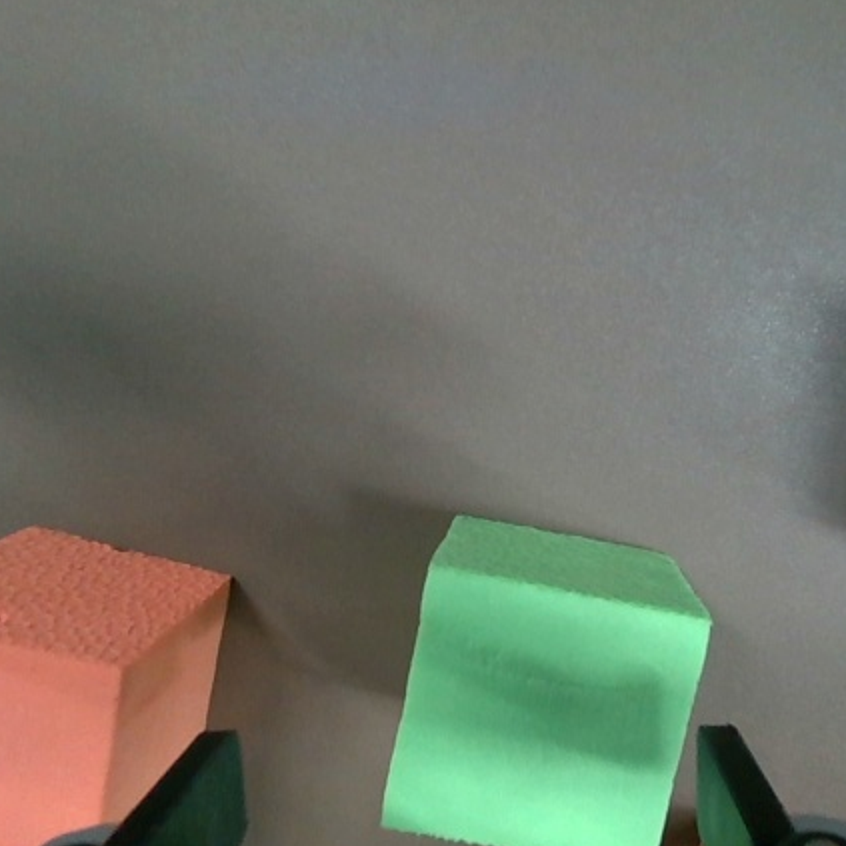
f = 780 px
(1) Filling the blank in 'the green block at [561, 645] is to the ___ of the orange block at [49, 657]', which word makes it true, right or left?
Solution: Right
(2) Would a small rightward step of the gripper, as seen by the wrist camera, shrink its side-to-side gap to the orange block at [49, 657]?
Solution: No
